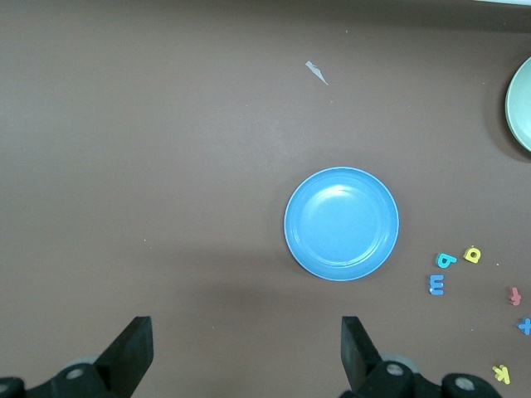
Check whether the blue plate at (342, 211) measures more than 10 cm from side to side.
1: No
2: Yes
2: Yes
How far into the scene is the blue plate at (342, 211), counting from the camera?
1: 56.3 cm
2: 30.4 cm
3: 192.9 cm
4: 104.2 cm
1: 56.3 cm
